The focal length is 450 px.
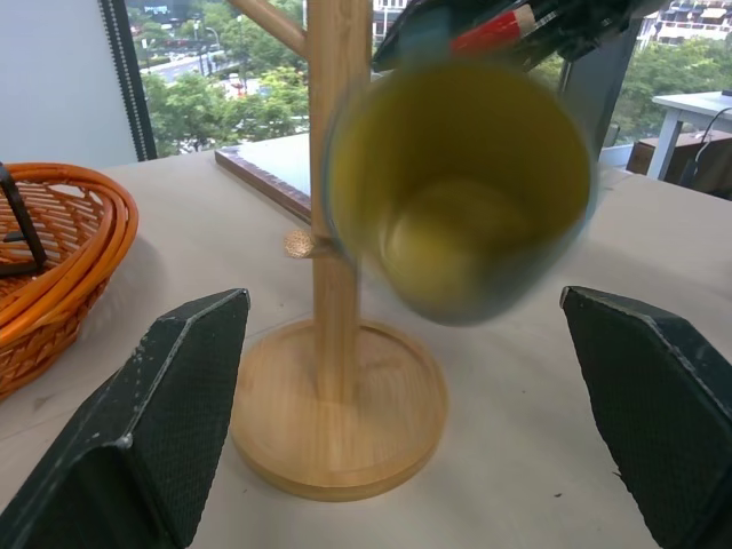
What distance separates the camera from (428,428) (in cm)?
22.5

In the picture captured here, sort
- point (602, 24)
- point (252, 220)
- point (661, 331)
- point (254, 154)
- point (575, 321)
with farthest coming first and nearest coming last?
point (254, 154) → point (252, 220) → point (602, 24) → point (575, 321) → point (661, 331)

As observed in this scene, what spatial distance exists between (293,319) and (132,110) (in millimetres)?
544

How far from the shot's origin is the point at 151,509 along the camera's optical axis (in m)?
0.061

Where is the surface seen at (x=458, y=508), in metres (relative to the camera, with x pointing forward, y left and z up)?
(0.194, -0.040, -0.101)

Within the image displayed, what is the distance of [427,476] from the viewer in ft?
0.681

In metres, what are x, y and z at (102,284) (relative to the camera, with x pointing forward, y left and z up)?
(0.257, 0.152, -0.004)

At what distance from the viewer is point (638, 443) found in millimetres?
74

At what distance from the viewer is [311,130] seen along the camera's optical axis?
6.38 inches

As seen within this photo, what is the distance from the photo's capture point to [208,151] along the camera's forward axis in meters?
0.609

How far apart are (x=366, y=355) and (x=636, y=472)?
0.191 m

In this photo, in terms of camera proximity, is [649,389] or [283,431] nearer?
[649,389]

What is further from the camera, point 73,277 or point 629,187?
point 629,187

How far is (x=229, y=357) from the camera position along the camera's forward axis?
0.291 ft

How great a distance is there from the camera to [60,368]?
9.99 inches

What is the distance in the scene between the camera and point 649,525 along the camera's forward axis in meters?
0.069

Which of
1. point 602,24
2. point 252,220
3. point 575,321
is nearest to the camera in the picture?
point 575,321

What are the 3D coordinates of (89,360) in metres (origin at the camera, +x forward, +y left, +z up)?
(0.261, 0.162, -0.049)

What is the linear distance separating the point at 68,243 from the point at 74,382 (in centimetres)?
12.8

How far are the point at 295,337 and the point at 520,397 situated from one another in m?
0.132

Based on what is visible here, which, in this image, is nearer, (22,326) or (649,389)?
(649,389)

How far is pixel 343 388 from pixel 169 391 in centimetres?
16.9

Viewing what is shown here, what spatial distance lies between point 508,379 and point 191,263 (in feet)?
0.824
